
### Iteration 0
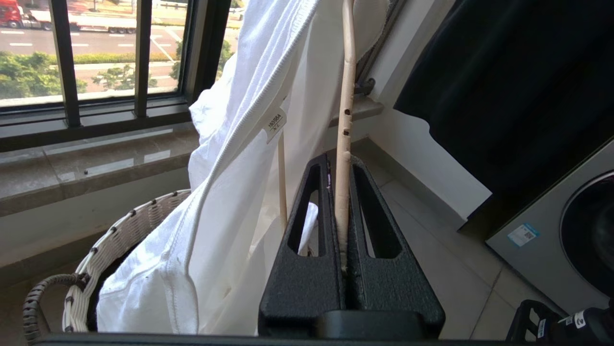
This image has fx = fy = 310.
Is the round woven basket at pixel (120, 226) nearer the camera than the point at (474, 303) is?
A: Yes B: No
A: Yes
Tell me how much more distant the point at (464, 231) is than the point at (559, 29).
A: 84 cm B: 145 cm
A: 84 cm
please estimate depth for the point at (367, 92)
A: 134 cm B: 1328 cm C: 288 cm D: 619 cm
A: 134 cm
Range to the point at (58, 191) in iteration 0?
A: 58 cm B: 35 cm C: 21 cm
A: 58 cm

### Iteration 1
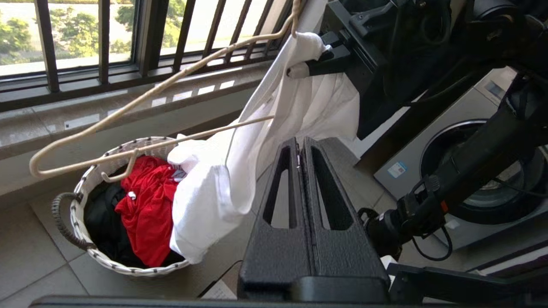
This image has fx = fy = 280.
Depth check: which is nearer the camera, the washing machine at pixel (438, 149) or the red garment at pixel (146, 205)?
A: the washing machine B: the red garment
B: the red garment
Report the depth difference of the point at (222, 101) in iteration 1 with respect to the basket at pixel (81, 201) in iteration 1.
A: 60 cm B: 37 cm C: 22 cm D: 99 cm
A: 60 cm

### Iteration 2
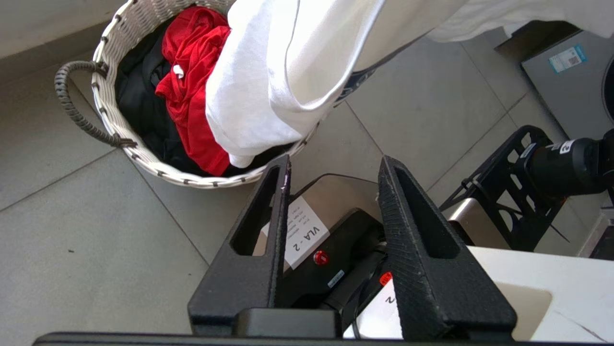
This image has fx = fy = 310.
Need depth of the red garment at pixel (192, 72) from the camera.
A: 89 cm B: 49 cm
B: 49 cm
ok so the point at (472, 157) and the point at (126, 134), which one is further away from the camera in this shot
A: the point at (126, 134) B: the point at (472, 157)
B: the point at (472, 157)
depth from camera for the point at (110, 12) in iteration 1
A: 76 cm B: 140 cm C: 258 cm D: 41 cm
A: 76 cm
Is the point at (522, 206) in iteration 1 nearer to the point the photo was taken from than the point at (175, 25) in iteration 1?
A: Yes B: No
B: No
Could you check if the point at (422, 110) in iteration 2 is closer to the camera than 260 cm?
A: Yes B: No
A: Yes
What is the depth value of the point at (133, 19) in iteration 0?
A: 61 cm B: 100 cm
A: 61 cm
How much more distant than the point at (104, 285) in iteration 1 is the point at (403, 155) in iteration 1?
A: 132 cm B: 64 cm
B: 64 cm
